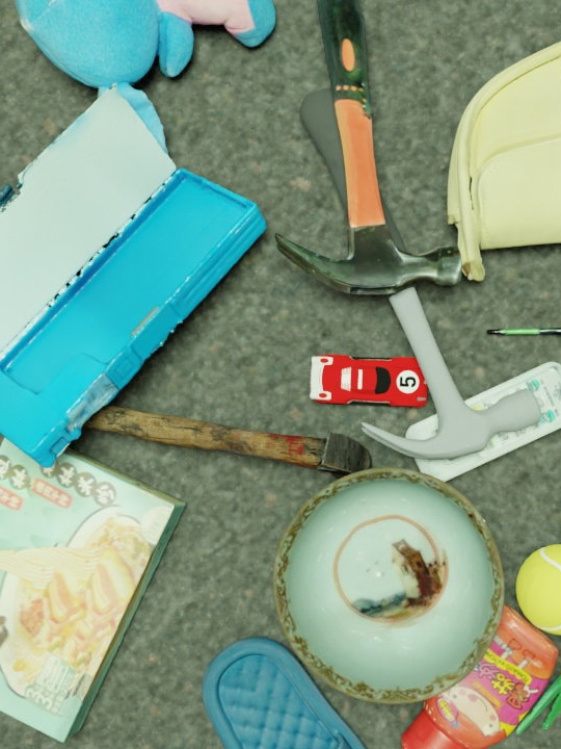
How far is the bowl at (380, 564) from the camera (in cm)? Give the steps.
Edges: (389, 468), (389, 704)
Actual size across the view ≈ 17.2 cm
Size in the image = 704 - 468 = 236 px
Focal length ≈ 950 px
Distance = focal length · actual size / size in the image = 950 · 17.2 / 236 = 69.2 cm
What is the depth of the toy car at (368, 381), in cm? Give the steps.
Edges: (309, 381), (426, 384)
Actual size across the view ≈ 9.1 cm
Size in the image = √((426 - 309)² + (384 - 381)²) = 117 px
Distance = focal length · actual size / size in the image = 950 · 9.1 / 117 = 73.9 cm
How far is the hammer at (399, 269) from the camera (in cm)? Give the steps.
Edges: (303, 101), (481, 449)
Actual size across the view ≈ 29.9 cm
Size in the image = √((481 - 303)² + (449 - 101)²) = 391 px
Distance = focal length · actual size / size in the image = 950 · 29.9 / 391 = 72.6 cm
